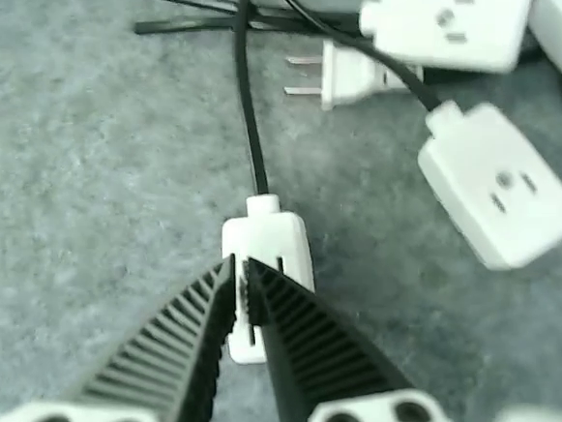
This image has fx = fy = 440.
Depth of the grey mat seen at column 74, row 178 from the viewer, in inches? about 8.2 in
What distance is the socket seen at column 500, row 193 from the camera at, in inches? about 6.0 in
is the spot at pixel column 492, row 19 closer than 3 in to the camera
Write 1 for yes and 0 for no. 0
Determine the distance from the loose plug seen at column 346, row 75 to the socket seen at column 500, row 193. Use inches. about 3.1 in
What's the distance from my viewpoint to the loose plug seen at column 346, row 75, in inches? about 7.4 in
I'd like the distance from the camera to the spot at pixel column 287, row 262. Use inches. about 5.5 in
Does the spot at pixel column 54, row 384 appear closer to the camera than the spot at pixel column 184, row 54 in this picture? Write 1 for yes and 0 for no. 1
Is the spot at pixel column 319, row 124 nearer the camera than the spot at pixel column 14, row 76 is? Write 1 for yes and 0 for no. 1
